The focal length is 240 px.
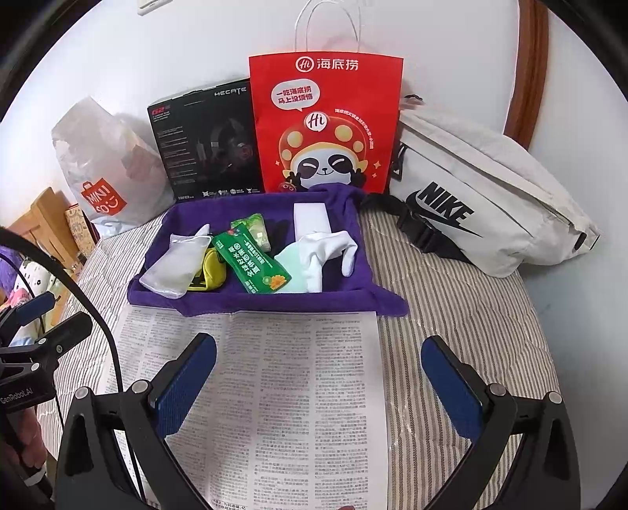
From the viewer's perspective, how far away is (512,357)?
23.7 centimetres

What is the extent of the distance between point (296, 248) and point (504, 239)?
0.964ft

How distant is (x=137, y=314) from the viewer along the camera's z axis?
0.924ft

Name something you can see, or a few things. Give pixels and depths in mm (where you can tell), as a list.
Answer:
- pale green cloth [292,270]: 309 mm
- green printed sachet [251,260]: 313 mm
- purple cloth-lined tray [251,302]: 276 mm
- crumpled white sock [327,251]: 290 mm
- translucent white mesh pouch [172,265]
- yellow pouch [214,270]: 308 mm

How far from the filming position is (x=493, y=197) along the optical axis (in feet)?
0.86

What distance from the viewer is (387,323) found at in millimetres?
284

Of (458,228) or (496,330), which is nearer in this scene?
(496,330)

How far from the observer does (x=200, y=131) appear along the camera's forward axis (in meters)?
0.34

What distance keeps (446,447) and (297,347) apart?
0.21 metres

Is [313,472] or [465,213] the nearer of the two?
[313,472]

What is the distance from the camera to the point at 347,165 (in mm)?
384

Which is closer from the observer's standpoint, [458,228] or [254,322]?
[254,322]

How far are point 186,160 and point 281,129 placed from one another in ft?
0.65

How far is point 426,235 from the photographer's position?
347 millimetres

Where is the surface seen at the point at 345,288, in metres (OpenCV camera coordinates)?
(0.034, 0.027, 0.303)

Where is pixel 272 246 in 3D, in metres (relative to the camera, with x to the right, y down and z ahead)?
(-0.069, -0.031, 0.361)

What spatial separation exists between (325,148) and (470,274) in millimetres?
311

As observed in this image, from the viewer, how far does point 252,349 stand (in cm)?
26.0
